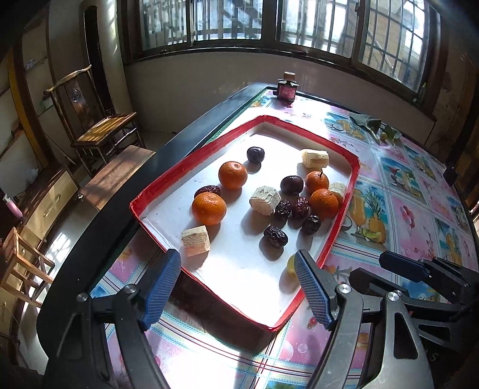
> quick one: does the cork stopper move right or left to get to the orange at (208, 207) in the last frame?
left
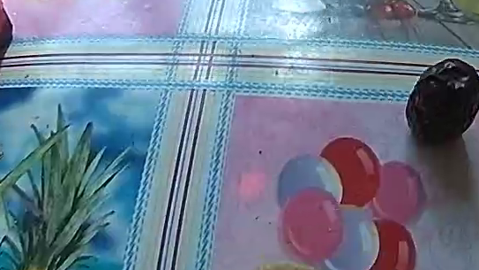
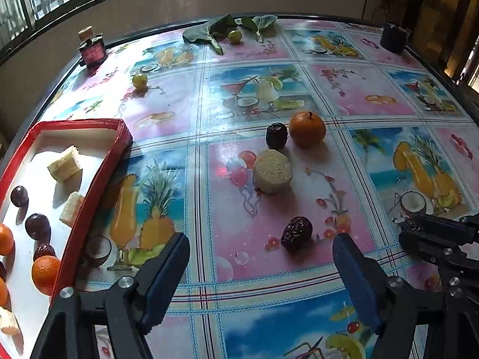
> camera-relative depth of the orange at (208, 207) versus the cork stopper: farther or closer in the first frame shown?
closer
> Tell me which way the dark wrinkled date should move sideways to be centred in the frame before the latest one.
left
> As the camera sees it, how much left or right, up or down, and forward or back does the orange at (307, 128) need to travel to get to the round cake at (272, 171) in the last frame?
3.2 centimetres left, 3.8 centimetres down, 2.6 centimetres back
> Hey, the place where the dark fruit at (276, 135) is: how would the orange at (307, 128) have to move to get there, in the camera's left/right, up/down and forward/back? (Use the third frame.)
2.8 centimetres left, 0.7 centimetres down, 0.2 centimetres back
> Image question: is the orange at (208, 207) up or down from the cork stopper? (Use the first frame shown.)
down
